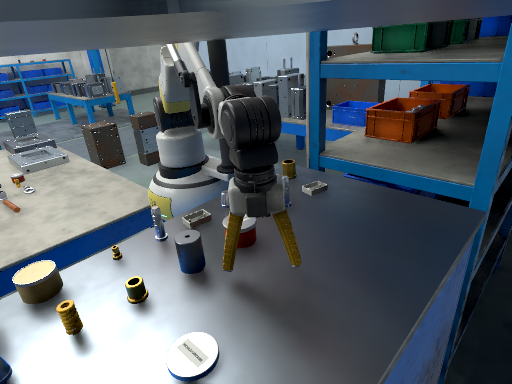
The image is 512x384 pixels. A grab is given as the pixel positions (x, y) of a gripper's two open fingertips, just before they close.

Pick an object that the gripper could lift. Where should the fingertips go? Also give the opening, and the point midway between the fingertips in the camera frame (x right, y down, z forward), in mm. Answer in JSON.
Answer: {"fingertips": [[160, 368], [224, 346]], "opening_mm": 90, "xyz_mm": [-88, 231, 457]}

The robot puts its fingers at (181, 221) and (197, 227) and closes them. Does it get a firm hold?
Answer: Yes

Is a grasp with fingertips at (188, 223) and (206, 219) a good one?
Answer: No

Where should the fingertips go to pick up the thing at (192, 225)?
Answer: [[180, 224], [214, 218]]

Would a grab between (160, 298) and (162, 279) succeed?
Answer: No

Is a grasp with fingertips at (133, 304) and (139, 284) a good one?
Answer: Yes

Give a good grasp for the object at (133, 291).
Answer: [[141, 304], [148, 283]]

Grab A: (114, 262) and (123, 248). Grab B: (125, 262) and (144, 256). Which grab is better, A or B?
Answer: A

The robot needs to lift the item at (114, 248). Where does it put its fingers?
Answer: [[108, 259], [127, 252]]

